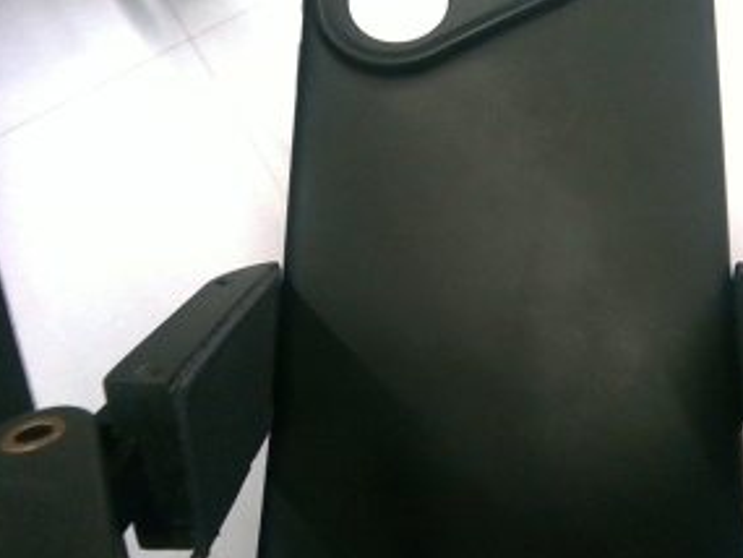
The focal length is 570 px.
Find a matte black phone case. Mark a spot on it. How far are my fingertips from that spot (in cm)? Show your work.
Where the fingertips would meet: pixel (494, 301), depth ≈ 11.2 cm
Matte black phone case: pixel (507, 439), depth ≈ 7.9 cm
Forward = object depth − fingertip depth = 7.9 − 11.2 = -3.3 cm
Right of the fingertips ≈ -0.1 cm
Down from the fingertips ≈ 1.7 cm
Straight-line distance = √(forward² + right² + down²) = √((-3.3)² + (-0.1)² + 1.7²) = 3.7 cm
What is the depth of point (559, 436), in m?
0.079
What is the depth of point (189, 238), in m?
0.216
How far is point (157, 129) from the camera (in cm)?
24.1
